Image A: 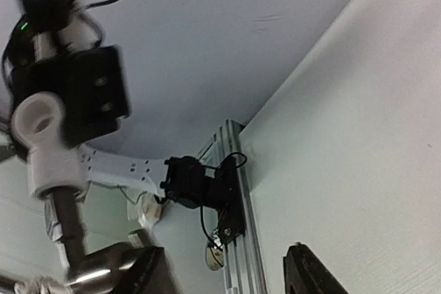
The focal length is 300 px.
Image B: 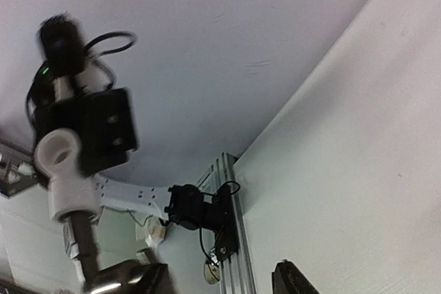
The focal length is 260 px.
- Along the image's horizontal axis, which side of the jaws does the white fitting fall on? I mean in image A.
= left
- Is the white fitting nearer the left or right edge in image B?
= left
